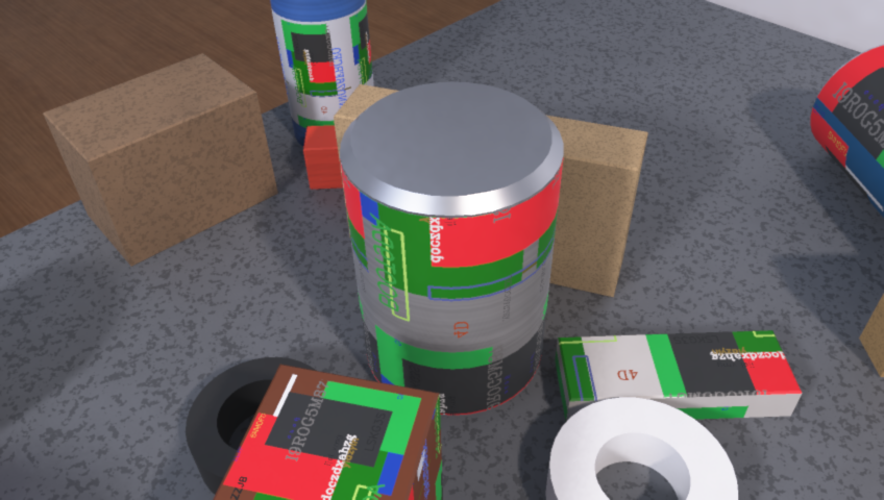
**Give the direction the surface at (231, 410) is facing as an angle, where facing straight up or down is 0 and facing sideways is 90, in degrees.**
approximately 90 degrees

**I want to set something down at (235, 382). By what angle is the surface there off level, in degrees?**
approximately 1 degree

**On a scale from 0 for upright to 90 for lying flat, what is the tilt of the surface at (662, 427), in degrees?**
approximately 90 degrees

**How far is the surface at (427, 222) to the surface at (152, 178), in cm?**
approximately 17.8 cm

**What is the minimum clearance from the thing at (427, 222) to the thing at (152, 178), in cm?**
approximately 10.5 cm

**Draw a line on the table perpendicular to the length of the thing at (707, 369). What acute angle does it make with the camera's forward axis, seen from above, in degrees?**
approximately 2 degrees

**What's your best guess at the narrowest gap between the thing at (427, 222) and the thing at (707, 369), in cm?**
approximately 0.6 cm

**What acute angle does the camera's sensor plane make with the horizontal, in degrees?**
approximately 47 degrees

